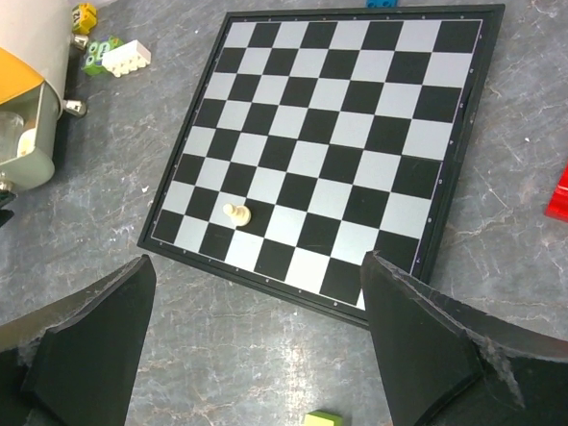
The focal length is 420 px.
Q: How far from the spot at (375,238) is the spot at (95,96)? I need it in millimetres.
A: Approx. 491 mm.
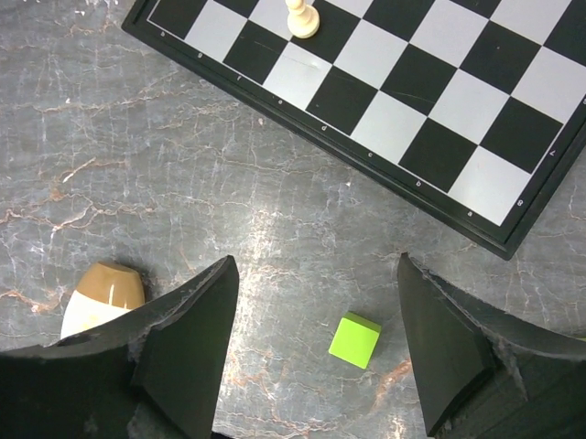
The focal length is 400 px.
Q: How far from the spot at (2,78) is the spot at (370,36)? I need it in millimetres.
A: Approx. 315 mm.
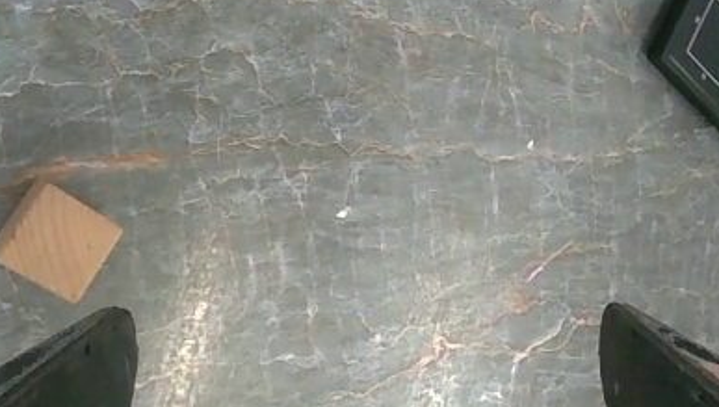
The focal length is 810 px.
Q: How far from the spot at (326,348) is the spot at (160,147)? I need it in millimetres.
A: Approx. 111 mm.
